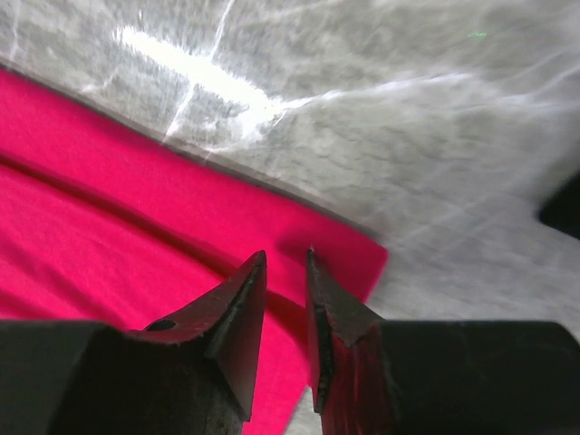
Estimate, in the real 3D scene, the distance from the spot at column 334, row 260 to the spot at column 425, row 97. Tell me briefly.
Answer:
Close to 7.9 cm.
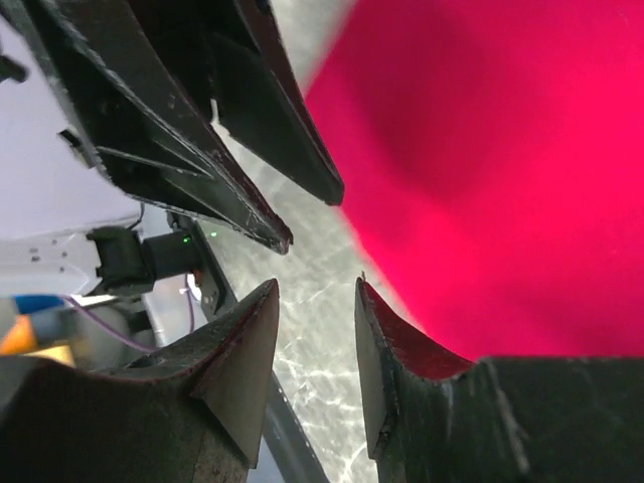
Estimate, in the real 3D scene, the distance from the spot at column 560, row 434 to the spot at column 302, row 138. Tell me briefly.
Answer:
Close to 14.1 cm.
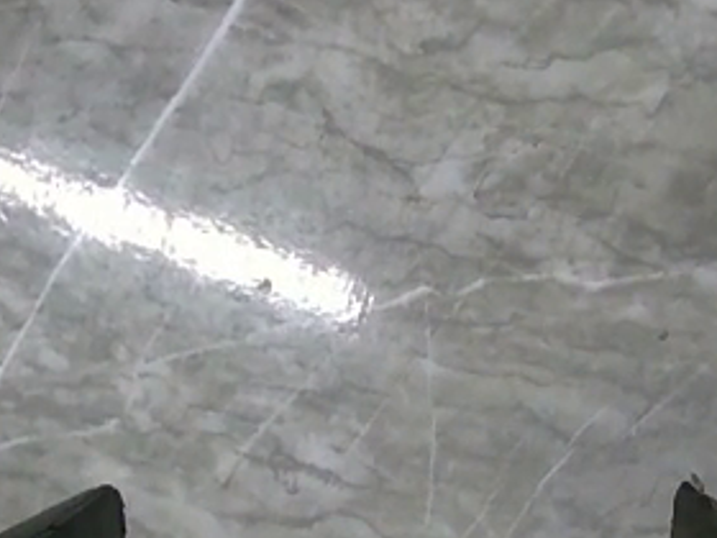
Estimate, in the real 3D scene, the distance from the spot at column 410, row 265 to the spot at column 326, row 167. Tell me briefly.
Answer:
Close to 3.4 cm.
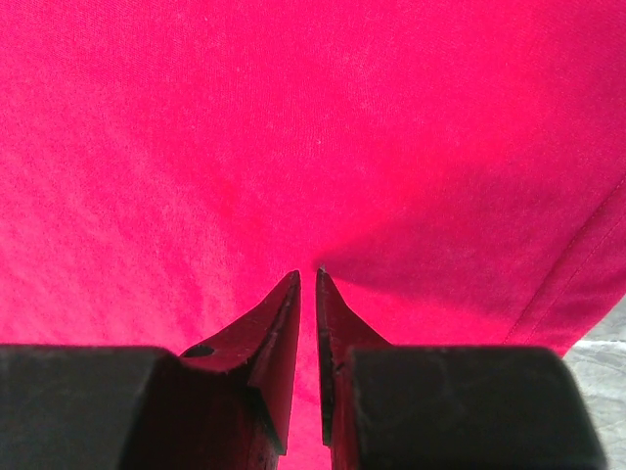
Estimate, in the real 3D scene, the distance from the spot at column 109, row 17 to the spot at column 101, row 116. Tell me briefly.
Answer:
Close to 3.6 cm.
